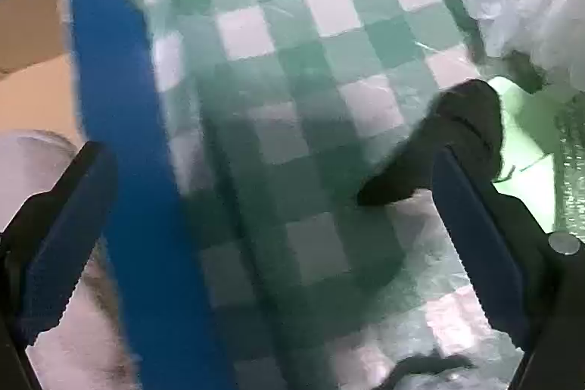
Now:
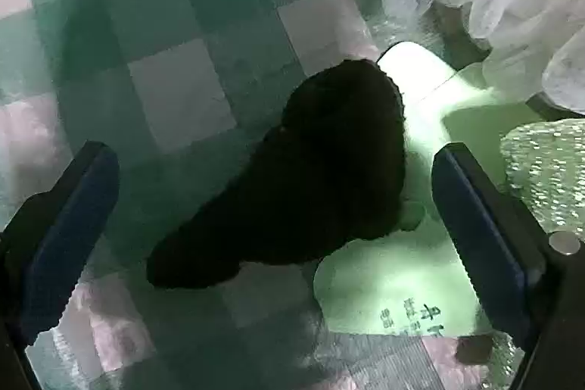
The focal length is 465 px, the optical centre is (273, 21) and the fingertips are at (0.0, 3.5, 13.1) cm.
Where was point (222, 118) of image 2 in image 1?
[396, 119]
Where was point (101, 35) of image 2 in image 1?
[322, 70]
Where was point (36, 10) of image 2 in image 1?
[279, 53]
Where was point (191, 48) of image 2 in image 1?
[377, 79]
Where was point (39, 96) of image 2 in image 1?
[282, 104]
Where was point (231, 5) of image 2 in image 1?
[399, 55]
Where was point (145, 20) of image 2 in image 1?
[348, 62]
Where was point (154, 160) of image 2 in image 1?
[355, 143]
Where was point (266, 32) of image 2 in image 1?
[420, 70]
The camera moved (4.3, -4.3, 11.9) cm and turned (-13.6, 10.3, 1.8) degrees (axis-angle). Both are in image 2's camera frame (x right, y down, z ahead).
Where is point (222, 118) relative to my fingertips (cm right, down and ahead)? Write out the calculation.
Same point in image 1: (396, 119)
Lens distortion: small
With the camera's turn undone = (396, 119) rotated by (13.6, -10.3, -1.8) degrees = (309, 3)
Disparity in y = 3 - 118 = -115 px
Pixels from centre = 3 - 21 = -18 px
Depth = (focal length * move down - pixels from centre * move ahead) / disparity = (465 * (-4.3) - (-18) * 11.9) / (-115) = (-1999.5 - (-214.2)) / (-115) = -1785.3 / (-115) = 15.5 cm
Right of the camera = (x - centre x) * depth / focal length = (222 - 273) * 15.5 / 465 = -1.7 cm
Down from the camera = (y - centre y) * depth / focal length = (118 - 21) * 15.5 / 465 = 3.2 cm
From the fingertips = (right, down, depth) - fingertips = (-1.7, 3.2, 15.5) - (0.0, 3.5, 13.1) = (-1.7, -0.3, 2.4) cm
Between the fingers? no
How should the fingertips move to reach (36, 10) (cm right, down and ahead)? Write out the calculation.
Same point in image 1: (279, 53)
Lens distortion: too large to triangulate
Depth: about 16.3 cm
Right of the camera: about -9.1 cm
Down from the camera: about -0.4 cm
From the fingertips = (right, down, depth) - fingertips = (-9.1, -0.4, 16.3) - (0.0, 3.5, 13.1) = (-9.1, -3.9, 3.2) cm
Between the fingers? no
